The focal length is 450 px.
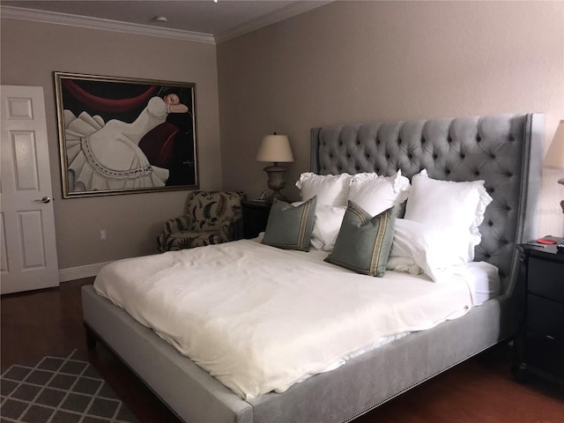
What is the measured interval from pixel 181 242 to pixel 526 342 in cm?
307

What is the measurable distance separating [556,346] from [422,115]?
5.53ft

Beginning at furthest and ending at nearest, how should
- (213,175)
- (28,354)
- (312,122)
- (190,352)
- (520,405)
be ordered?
(213,175) > (312,122) > (28,354) > (520,405) > (190,352)

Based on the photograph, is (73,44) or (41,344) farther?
(73,44)

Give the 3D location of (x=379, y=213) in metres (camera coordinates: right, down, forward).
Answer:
(0.60, 0.01, 2.76)

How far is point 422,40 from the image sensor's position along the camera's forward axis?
313cm

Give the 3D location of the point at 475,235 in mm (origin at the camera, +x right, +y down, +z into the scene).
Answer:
(1167, 146, 2717)

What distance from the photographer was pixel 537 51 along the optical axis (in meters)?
2.56

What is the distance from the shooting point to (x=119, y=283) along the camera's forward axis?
2.60m

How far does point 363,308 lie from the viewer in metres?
2.00

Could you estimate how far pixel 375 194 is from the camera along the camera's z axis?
304 cm

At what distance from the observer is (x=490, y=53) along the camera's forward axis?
2762mm

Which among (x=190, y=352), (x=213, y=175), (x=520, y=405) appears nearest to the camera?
(x=190, y=352)

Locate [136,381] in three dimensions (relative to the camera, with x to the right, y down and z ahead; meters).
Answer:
(-0.75, 0.87, 2.32)

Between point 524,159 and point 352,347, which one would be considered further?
point 524,159

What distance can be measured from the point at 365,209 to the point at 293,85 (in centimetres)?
179

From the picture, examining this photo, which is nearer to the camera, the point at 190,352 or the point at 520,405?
the point at 190,352

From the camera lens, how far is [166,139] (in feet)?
16.7

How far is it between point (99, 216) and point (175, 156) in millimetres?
1069

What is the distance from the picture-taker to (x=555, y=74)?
2.49m

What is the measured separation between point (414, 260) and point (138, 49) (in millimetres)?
3783

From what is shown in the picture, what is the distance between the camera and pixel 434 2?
9.93ft

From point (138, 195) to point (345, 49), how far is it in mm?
2719
